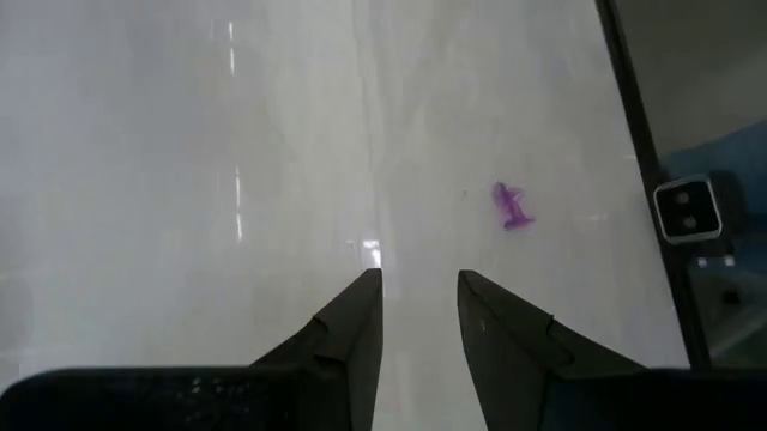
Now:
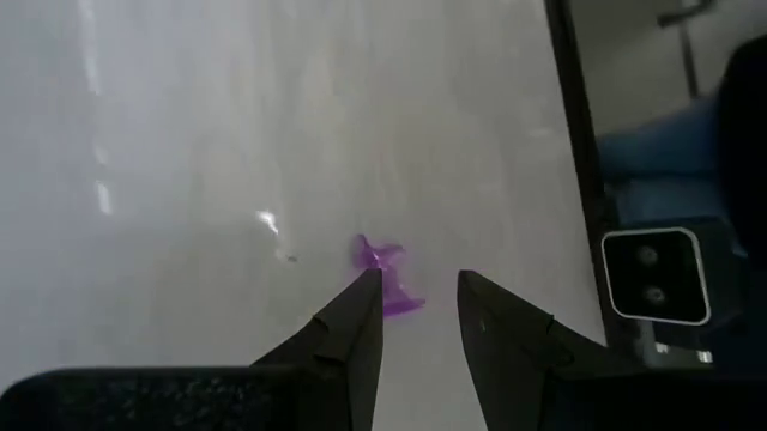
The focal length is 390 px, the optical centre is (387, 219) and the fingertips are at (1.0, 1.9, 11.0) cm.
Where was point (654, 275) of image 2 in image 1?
[687, 209]
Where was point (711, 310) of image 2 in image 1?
[722, 224]
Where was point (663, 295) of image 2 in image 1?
[694, 220]
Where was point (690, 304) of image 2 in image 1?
[710, 221]
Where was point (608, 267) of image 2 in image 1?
[659, 210]
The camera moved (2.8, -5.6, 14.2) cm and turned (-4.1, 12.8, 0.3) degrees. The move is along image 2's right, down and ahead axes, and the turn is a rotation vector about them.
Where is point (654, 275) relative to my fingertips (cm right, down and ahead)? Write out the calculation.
Match in image 1: (687, 209)
Lens distortion: small
Corrected for the turn = (687, 209) rotated by (4.1, -12.8, -0.3) degrees = (568, 183)
Disparity in y = 183 − 275 = -92 px
Pixels from centre = 183 − 219 = -36 px
Depth = (focal length × move down − pixels from centre × move ahead) / disparity = (390 × (-5.6) − (-36) × 14.2) / (-92) = (-2184 − (-511.2)) / (-92) = -1672.8 / (-92) = 18.2 cm
Right of the camera ≈ 12.7 cm
Down from the camera ≈ 2.7 cm
Offset = (right, down, depth) − fingertips = (12.7, 2.7, 18.2) − (1.0, 1.9, 11.0) = (11.7, 0.8, 7.2) cm
Is that point where the fingertips would close? no
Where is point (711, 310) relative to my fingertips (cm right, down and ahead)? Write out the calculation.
Match in image 1: (722, 224)
Lens distortion: small
Corrected for the turn = (722, 224) rotated by (4.1, -12.8, -0.3) degrees = (593, 196)
Disparity in x = 593 − 711 = -118 px
Pixels from centre = 593 − 387 = 206 px
Depth = (focal length × move right − pixels from centre × move ahead) / disparity = (390 × 2.8 − 206 × 14.2) / (-118) = (1092 − 2925.2) / (-118) = -1833.2 / (-118) = 15.5 cm
Right of the camera ≈ 13.1 cm
Down from the camera ≈ 3.7 cm
Offset = (right, down, depth) − fingertips = (13.1, 3.7, 15.5) − (1.0, 1.9, 11.0) = (12.1, 1.8, 4.5) cm
Is that point where the fingertips would close? no
